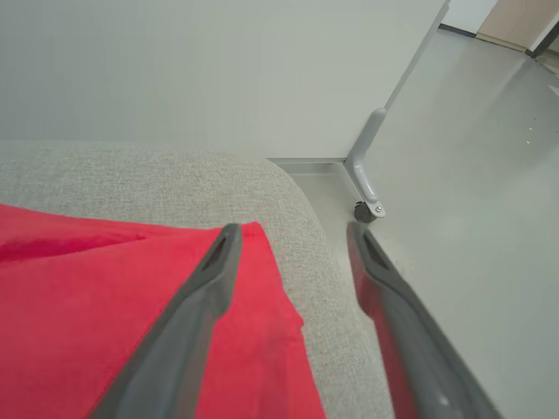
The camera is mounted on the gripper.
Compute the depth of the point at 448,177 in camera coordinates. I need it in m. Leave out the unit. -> 1.042
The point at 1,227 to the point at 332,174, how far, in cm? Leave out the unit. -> 78.1
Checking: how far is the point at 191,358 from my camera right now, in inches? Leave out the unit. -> 2.7
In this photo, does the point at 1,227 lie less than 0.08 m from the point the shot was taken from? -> no
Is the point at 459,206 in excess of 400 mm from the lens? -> yes
